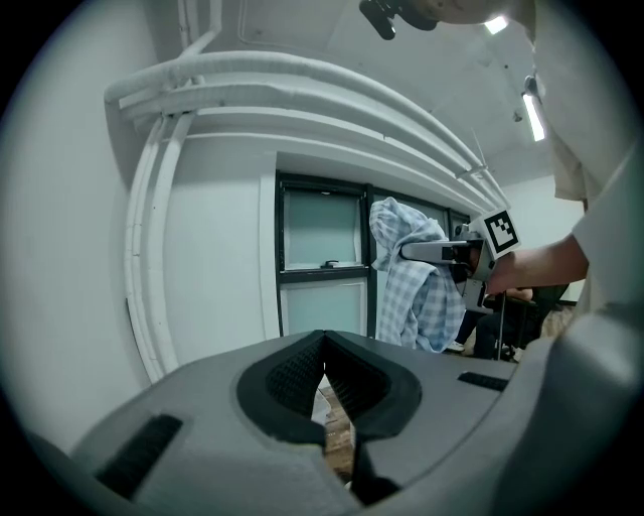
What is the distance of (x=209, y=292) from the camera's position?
2.584ft

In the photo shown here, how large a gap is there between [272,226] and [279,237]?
12.34 inches

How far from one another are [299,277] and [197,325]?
810mm

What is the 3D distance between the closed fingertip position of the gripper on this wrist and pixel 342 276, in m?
1.262

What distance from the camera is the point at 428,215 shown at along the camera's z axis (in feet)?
6.149

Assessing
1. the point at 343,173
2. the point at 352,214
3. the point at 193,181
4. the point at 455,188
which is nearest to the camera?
the point at 193,181

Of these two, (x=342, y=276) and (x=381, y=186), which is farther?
(x=381, y=186)

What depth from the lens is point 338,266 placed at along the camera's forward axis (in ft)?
4.527

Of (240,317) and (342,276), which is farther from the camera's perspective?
(342,276)

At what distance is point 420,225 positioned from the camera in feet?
0.681

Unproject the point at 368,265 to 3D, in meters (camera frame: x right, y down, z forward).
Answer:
(0.448, 0.082, 1.428)

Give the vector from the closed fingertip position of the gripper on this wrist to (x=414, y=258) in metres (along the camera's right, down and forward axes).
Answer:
(0.128, -0.051, 0.095)

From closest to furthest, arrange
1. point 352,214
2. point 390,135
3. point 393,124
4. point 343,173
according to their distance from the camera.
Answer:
point 393,124 → point 390,135 → point 343,173 → point 352,214

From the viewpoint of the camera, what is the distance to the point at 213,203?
2.631 feet

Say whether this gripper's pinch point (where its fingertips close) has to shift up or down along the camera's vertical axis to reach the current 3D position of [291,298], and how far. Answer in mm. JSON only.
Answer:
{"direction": "down", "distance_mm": 308}

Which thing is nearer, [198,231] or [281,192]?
[198,231]

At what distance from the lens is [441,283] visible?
0.186m

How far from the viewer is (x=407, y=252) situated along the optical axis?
212mm

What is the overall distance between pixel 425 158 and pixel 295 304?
76.49 inches

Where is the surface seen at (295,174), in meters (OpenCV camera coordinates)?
(-0.238, -0.726, 1.237)

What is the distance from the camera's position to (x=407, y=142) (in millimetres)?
1006

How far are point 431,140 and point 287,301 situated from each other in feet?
6.305

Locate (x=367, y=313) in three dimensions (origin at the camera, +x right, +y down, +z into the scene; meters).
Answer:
(0.461, 0.578, 1.455)

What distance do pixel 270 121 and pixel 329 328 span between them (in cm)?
179.4

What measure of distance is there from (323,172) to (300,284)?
100.9 centimetres

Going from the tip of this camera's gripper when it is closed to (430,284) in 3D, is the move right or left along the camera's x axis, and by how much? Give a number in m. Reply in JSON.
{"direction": "right", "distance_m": 0.149}

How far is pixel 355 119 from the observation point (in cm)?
81.8
